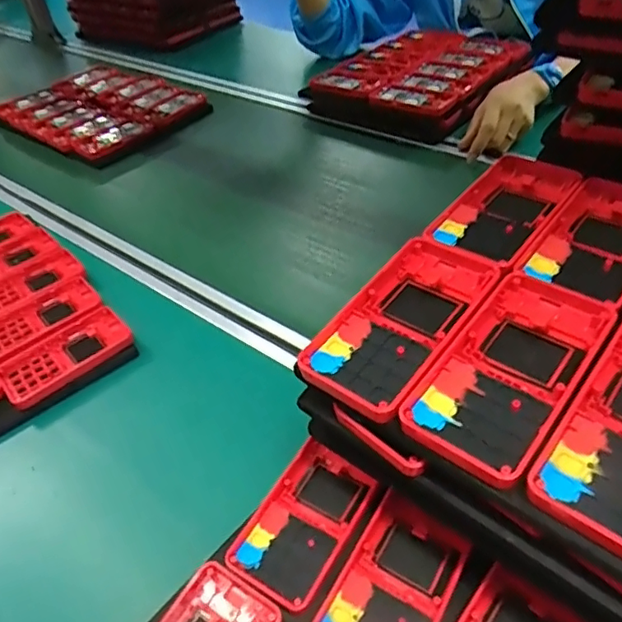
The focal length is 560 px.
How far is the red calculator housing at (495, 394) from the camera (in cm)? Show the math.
Opposite edges: (556, 286), (449, 461)
Physical size ~ 10.6 cm
Size in the image = sqrt((556 - 449)**2 + (461 - 286)**2) = 205 px
Depth = focal length * physical size / size in the image = 560 * 10.6 / 205 = 29.0 cm
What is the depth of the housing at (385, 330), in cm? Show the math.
Opposite edges: (450, 249), (334, 399)
Physical size ~ 10.9 cm
Size in the image = sqrt((450 - 334)**2 + (399 - 249)**2) = 190 px
Depth = focal length * physical size / size in the image = 560 * 10.9 / 190 = 32.1 cm
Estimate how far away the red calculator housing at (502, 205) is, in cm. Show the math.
Opposite edges: (423, 236), (581, 176)
Physical size ~ 11.6 cm
Size in the image = sqrt((581 - 423)**2 + (236 - 176)**2) = 169 px
Depth = focal length * physical size / size in the image = 560 * 11.6 / 169 = 38.4 cm
